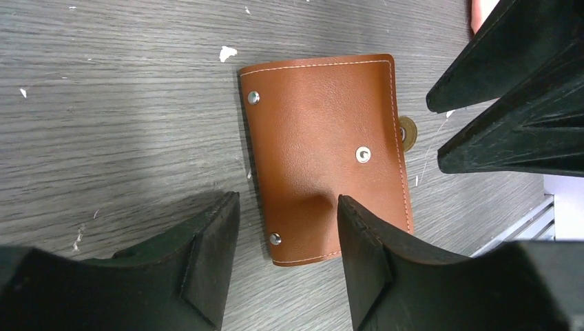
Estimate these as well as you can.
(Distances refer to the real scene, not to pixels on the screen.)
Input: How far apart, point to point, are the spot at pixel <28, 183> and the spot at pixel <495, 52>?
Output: 21.0 centimetres
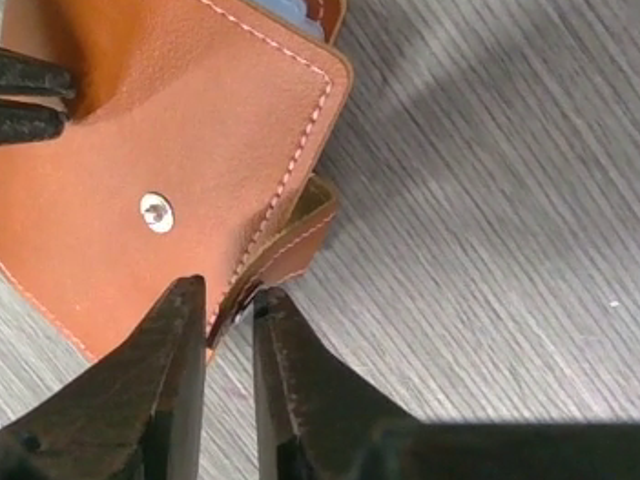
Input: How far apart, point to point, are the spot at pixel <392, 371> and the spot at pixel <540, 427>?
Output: 16.0 centimetres
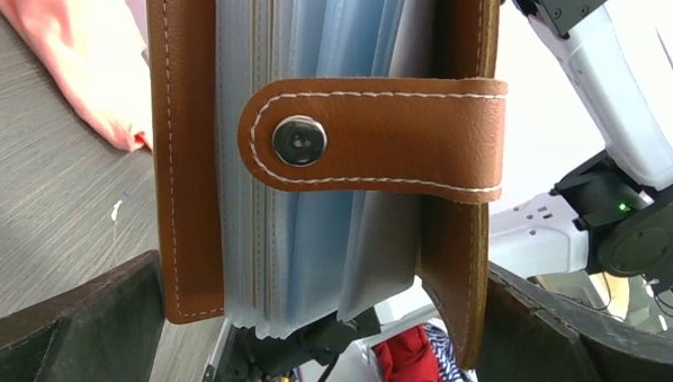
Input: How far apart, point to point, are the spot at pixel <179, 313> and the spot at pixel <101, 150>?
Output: 38.2 centimetres
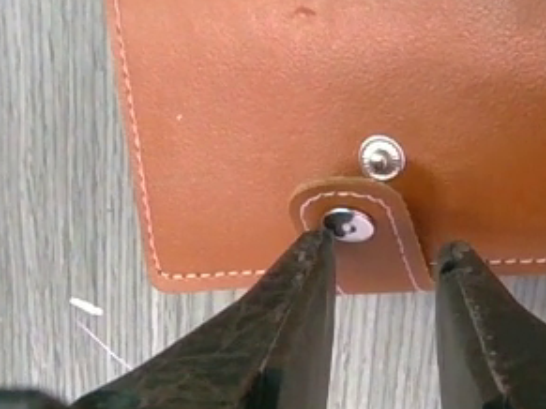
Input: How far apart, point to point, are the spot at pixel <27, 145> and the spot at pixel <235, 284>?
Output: 6.9 centimetres
